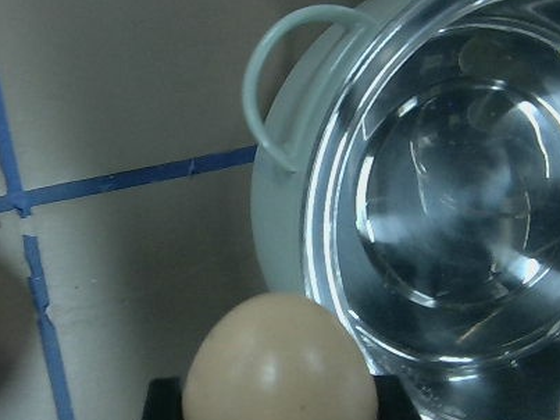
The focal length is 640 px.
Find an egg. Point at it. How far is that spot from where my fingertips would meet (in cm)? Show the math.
Where the fingertips would meet: pixel (273, 418), depth ≈ 16.0 cm
Egg: pixel (280, 397), depth ≈ 13.8 cm
Ahead = object depth − fingertip depth = 13.8 − 16.0 = -2.2 cm
Right of the fingertips ≈ 0.0 cm
Down from the fingertips ≈ -1.3 cm
Straight-line distance = √(ahead² + right² + down²) = √((-2.2)² + 0.0² + (-1.3)²) = 2.6 cm
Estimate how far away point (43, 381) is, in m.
0.387
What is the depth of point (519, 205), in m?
0.368
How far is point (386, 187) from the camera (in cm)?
35.9
